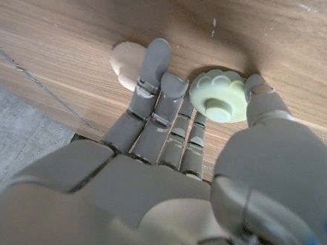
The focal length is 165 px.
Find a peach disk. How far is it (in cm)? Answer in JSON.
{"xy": [127, 60], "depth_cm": 14.4}
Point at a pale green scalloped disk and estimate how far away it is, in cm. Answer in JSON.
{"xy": [217, 96], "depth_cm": 13.3}
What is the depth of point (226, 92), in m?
0.13
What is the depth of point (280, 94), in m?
0.14
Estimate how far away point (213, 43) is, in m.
0.12
